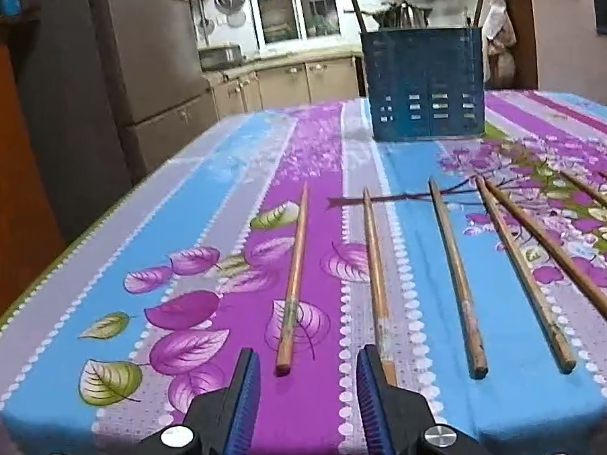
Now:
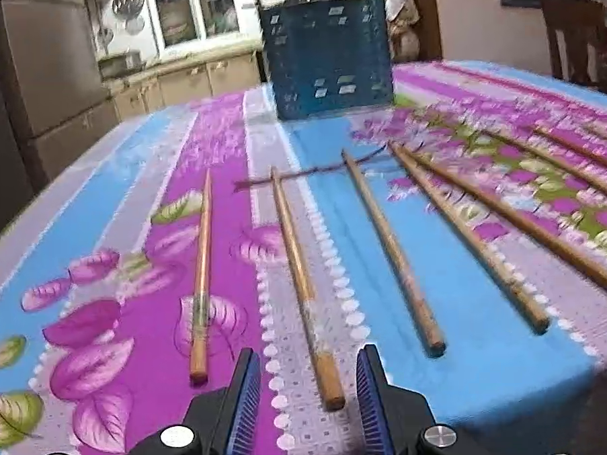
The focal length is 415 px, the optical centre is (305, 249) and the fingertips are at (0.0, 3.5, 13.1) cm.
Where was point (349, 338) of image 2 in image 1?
[410, 353]
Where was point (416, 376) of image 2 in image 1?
[459, 394]
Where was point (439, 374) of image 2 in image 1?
[479, 395]
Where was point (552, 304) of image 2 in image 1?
[585, 348]
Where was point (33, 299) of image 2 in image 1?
[136, 282]
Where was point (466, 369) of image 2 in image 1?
[502, 393]
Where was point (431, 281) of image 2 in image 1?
[486, 313]
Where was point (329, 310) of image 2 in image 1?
[398, 328]
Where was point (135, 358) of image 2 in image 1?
[229, 346]
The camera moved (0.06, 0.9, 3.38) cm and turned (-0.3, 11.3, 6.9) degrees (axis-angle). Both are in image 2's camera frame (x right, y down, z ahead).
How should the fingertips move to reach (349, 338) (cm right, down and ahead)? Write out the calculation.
In image 1: (410, 353)
Lens distortion: too large to triangulate
Depth by eye ≈ 16.0 cm
Right of the camera = (x - centre x) · depth / focal length = (349 - 305) · 16.0 / 415 = 1.7 cm
Down from the camera = (y - centre y) · depth / focal length = (338 - 249) · 16.0 / 415 = 3.4 cm
From the fingertips = (right, down, depth) - fingertips = (1.7, 3.4, 16.0) - (0.0, 3.5, 13.1) = (1.7, -0.1, 2.9) cm
Is that point where the fingertips would close? no
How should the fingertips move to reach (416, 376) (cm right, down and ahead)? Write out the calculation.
In image 1: (459, 394)
Lens distortion: too large to triangulate
Depth by eye ≈ 13.8 cm
Right of the camera ≈ 3.9 cm
Down from the camera ≈ 4.5 cm
From the fingertips = (right, down, depth) - fingertips = (3.9, 4.5, 13.8) - (0.0, 3.5, 13.1) = (3.9, 1.0, 0.7) cm
Is that point where the fingertips would close? maybe
